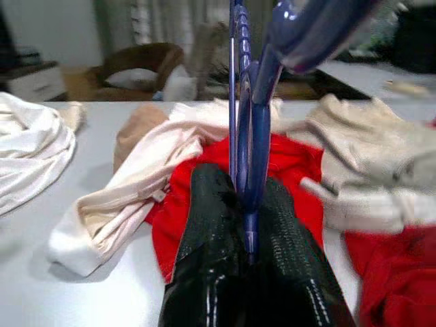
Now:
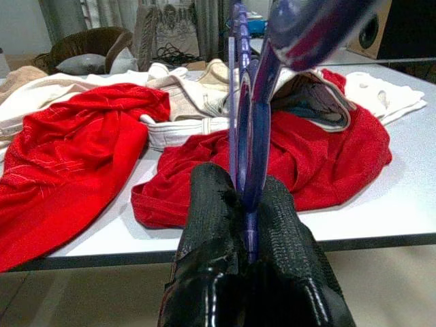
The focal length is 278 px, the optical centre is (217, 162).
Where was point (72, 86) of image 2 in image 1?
[194, 129]
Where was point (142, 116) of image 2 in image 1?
[303, 181]
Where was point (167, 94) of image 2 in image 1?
[321, 151]
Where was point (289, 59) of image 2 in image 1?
on the gripper
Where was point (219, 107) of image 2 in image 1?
[396, 173]
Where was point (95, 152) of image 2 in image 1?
hidden
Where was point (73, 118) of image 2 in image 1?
hidden
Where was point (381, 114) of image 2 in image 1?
out of view
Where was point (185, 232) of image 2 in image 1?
on the gripper
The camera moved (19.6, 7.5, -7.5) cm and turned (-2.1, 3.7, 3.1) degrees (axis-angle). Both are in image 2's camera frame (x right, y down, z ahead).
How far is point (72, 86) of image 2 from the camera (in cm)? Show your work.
In image 1: (194, 129)
Lens distortion: small
Corrected for the turn = (194, 129) rotated by (2.1, -3.7, -3.1) degrees = (174, 120)
Shift in x = 174 - 72 = 102 px
Pixels from centre = 174 - 217 = -43 px
Depth = (focal length * move right - pixels from centre * move ahead) / shift = (278 * 19.6 - (-43) * (-7.5)) / 102 = (5448.8 - 322.5) / 102 = 5126.3 / 102 = 50.3 cm
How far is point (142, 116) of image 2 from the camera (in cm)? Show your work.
In image 1: (303, 181)
Lens distortion: small
Corrected for the turn = (303, 181) rotated by (2.1, -3.7, -3.1) degrees = (284, 166)
Shift in x = 284 - 142 = 142 px
Pixels from centre = 284 - 217 = 67 px
Depth = (focal length * move right - pixels from centre * move ahead) / shift = (278 * 19.6 - 67 * (-7.5)) / 142 = (5448.8 - (-502.5)) / 142 = 5951.3 / 142 = 41.9 cm
